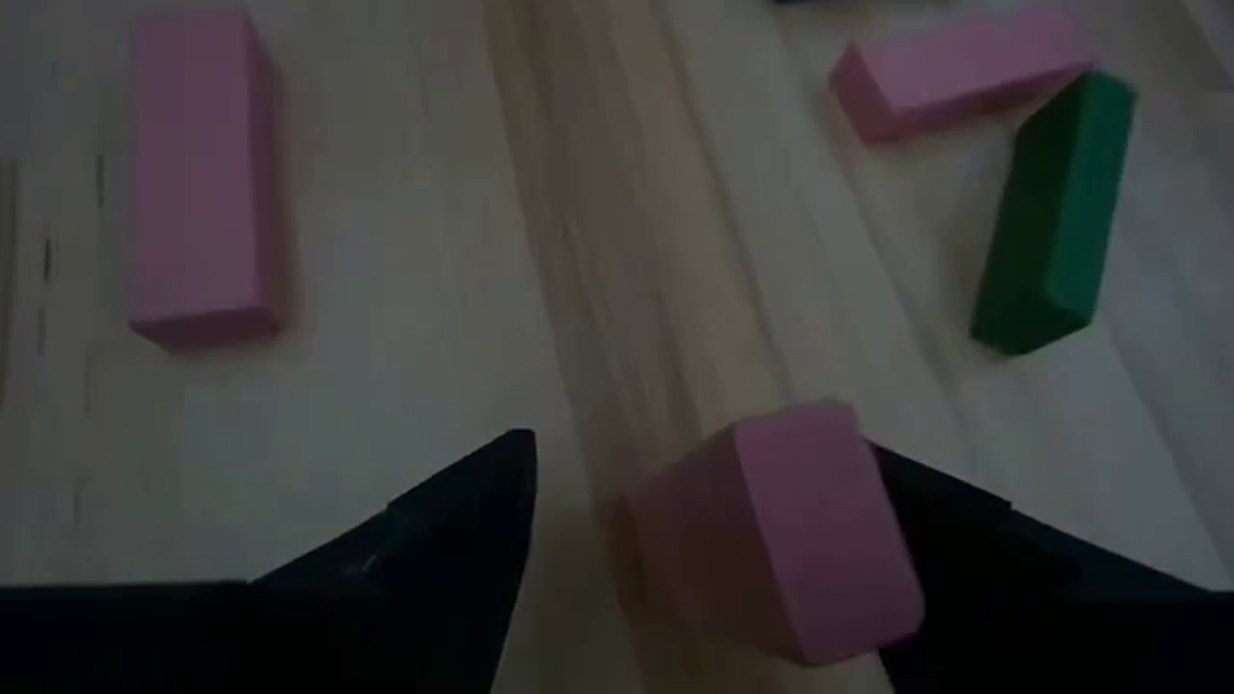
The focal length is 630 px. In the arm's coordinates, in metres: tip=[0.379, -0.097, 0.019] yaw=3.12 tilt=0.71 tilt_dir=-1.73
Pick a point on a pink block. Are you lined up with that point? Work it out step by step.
Pink block: pixel (772, 531)
Spot straight below the gripper: (657, 479)
Error right in the picture ≈ -0.001 m
Error up in the picture ≈ -0.015 m
Picture right, in the arm's axes = (cos(yaw), sin(yaw)) = (cos(3.12), sin(3.12)) = (-1.000, 0.022)
Picture up, in the arm's axes = (-sin(yaw), cos(yaw)) = (-0.022, -1.000)
Move = error right * picture right + error up * picture up = -0.001 * (-1.000, 0.022) + (-0.015) * (-0.022, -1.000) = (0.001, 0.015) m
Goal = tip + move = (0.379, -0.097) + (0.001, 0.015) = (0.380, -0.082) m
Distance to move = sqrt(0.001^2 + 0.015^2) = 0.015 m
Lined up (within 0.02 m)? 0.015 < 0.02, so yes
